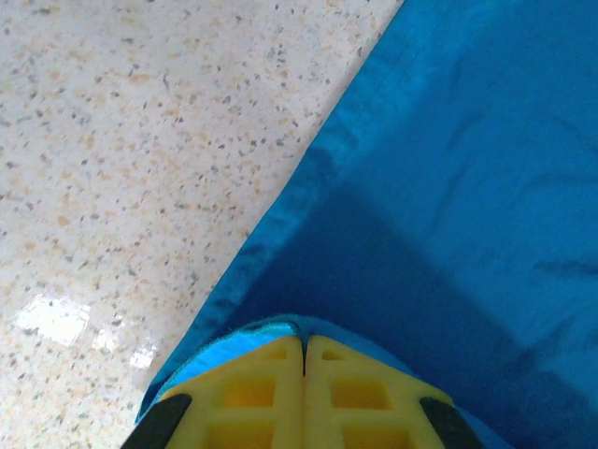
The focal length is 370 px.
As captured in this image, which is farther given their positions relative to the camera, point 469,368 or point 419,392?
point 469,368

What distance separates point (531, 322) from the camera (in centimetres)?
23.6

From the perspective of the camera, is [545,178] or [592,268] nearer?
[545,178]

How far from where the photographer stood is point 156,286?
17.2 cm

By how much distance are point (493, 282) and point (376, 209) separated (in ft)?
0.312

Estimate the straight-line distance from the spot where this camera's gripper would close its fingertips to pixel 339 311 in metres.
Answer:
0.108

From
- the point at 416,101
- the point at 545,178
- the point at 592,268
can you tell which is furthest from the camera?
the point at 592,268

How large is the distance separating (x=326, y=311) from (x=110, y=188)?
12.2cm

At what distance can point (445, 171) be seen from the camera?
19.6 cm

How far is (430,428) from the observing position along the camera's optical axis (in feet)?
0.179

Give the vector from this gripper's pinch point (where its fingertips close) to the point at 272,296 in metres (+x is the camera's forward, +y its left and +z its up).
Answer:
(0.093, 0.015, -0.003)

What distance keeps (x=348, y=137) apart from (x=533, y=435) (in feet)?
0.838

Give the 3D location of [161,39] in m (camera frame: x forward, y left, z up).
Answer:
(0.150, 0.057, 0.077)

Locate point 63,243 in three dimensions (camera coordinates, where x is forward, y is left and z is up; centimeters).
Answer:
(15.8, 10.3, -0.9)

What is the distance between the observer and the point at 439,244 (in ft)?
0.673

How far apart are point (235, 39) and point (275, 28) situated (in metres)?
0.018

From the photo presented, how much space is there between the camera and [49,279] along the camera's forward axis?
15.9 cm

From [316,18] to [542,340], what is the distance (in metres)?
0.245

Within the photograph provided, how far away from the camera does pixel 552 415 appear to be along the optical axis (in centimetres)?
25.9

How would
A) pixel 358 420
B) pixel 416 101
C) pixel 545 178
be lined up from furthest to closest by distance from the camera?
pixel 545 178 → pixel 416 101 → pixel 358 420

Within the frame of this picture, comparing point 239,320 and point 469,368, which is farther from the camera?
point 469,368

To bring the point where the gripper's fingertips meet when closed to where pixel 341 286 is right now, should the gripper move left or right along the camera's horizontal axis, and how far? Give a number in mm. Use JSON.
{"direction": "right", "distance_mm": 22}

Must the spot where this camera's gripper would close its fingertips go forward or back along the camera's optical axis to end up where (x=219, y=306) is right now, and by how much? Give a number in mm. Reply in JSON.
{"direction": "forward", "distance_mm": 84}

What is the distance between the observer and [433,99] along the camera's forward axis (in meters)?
0.185

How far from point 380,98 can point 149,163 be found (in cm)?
11.2

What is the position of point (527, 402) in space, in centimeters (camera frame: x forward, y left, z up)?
(25.0, -15.9, -12.4)

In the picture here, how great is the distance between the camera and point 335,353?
3.18 inches
